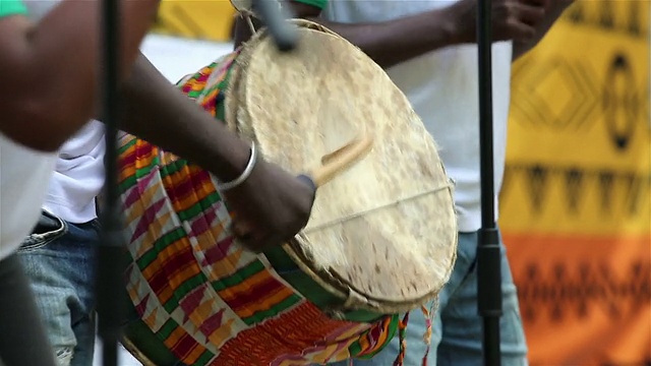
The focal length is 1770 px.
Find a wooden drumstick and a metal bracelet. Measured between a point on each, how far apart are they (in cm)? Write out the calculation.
Wooden drumstick: at (340, 161), depth ≈ 241.3 cm
Metal bracelet: at (244, 172), depth ≈ 217.9 cm
Offset in the image plane ≈ 12.1 cm
Depth offset = 241.3 − 217.9 = 23.4 cm
Distance = √(offset in the image plane² + depth offset²) = √(12.1² + 23.4²) = 26.3 cm
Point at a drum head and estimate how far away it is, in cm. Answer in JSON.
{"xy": [372, 196], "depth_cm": 247.6}
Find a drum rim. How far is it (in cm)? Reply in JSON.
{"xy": [294, 245], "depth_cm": 227.2}
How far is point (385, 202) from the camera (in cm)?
249.4
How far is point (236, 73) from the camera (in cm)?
234.9
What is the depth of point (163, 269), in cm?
238.5
